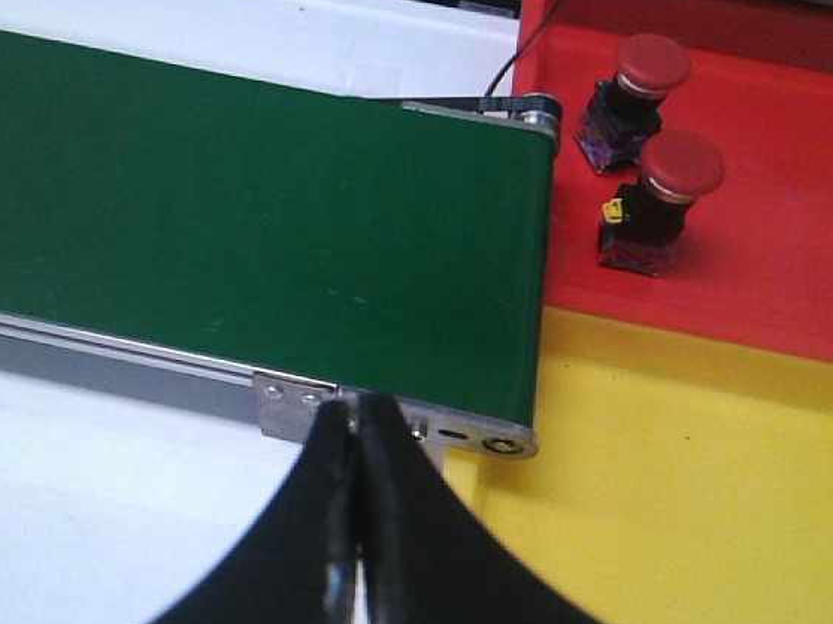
As pictured, is the red tray seen at (751, 276) to the right or the left of the gripper fingers? right
in the photo, does the red button seen at (651, 60) have to go down or up to get to the red tray seen at (751, 276)? down
Does the red button seen at (651, 60) need to be pushed right or left to be horizontally centred in the photo? left
